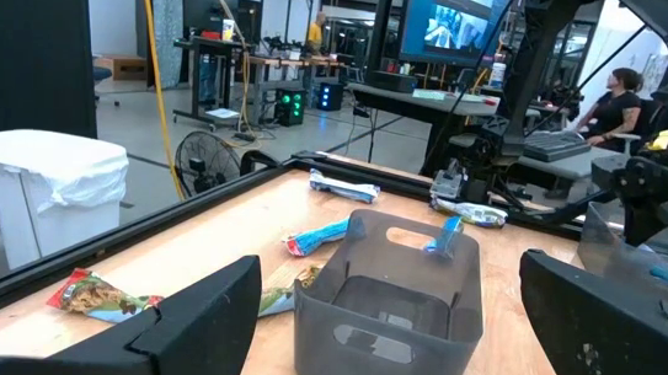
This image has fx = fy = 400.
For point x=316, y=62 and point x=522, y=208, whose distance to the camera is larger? point x=316, y=62
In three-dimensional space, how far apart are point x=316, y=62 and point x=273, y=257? roughly 13.9 ft
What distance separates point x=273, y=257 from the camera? roughly 1.6 ft
